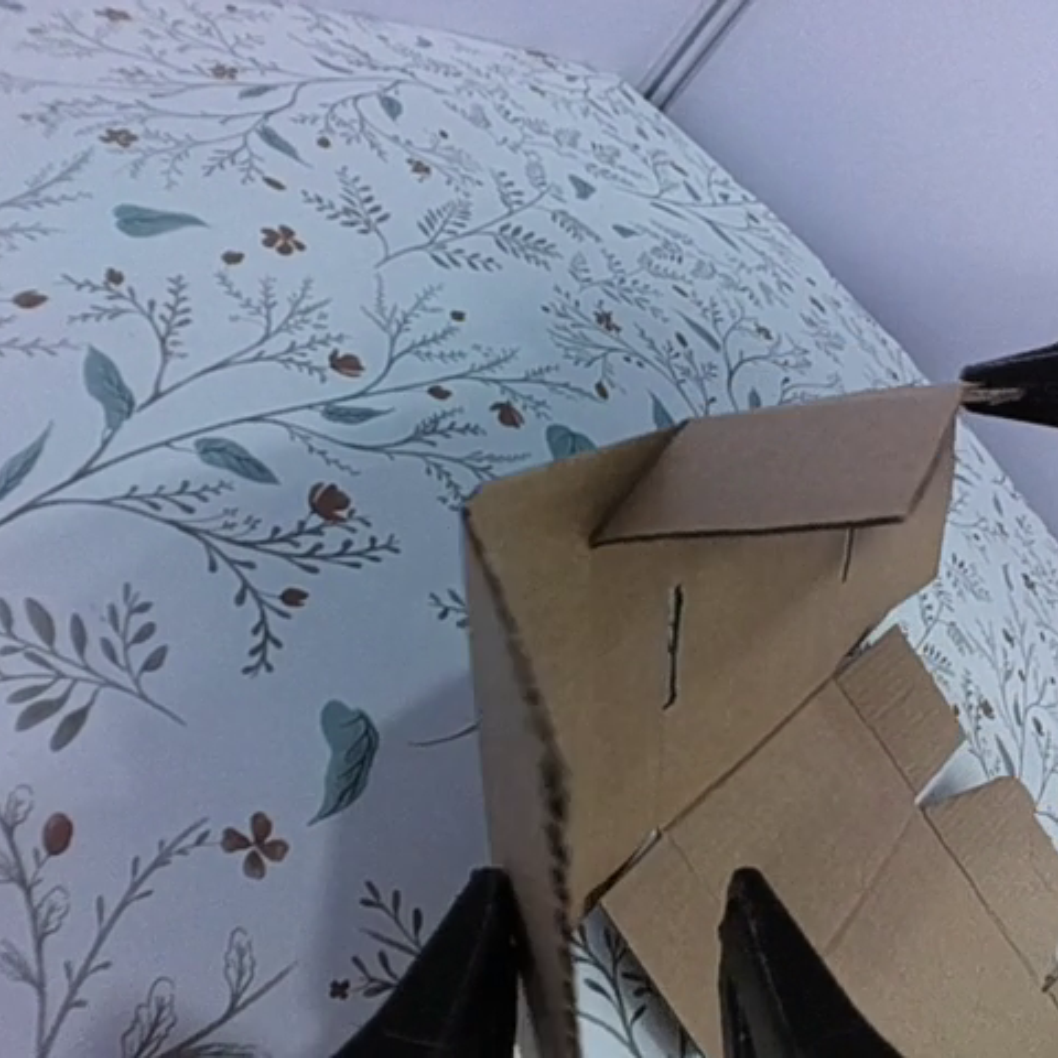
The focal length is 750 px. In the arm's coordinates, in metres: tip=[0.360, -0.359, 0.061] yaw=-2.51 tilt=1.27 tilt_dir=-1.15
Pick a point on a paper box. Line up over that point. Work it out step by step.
Paper box: at (607, 754)
Where the gripper would land: (443, 960)
Error right in the picture: about 0.020 m
Error up in the picture: about 0.043 m
Picture right, in the arm's axes = (cos(yaw), sin(yaw)) = (cos(-2.51), sin(-2.51)) = (-0.807, -0.590)
Picture up, in the arm's axes = (-sin(yaw), cos(yaw)) = (0.590, -0.807)
Move = error right * picture right + error up * picture up = 0.020 * (-0.807, -0.590) + 0.043 * (0.590, -0.807) = (0.009, -0.047) m
New position = tip + move = (0.360, -0.359) + (0.009, -0.047) = (0.369, -0.406) m
Distance to move = sqrt(0.009^2 + (-0.047)^2) = 0.048 m
Lined up before the move (within 0.02 m)? 0.048 >= 0.02, so no
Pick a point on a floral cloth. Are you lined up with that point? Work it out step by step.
Floral cloth: at (278, 276)
Where the gripper would land: (443, 960)
Error right in the picture: about -0.092 m
Error up in the picture: about 0.180 m
Picture right, in the arm's axes = (cos(yaw), sin(yaw)) = (cos(-2.51), sin(-2.51)) = (-0.807, -0.590)
Picture up, in the arm's axes = (-sin(yaw), cos(yaw)) = (0.590, -0.807)
Move = error right * picture right + error up * picture up = -0.092 * (-0.807, -0.590) + 0.180 * (0.590, -0.807) = (0.180, -0.091) m
New position = tip + move = (0.360, -0.359) + (0.180, -0.091) = (0.540, -0.450) m
Distance to move = sqrt(0.180^2 + (-0.091)^2) = 0.202 m
Lined up (within 0.02 m)? 0.202 >= 0.02, so no
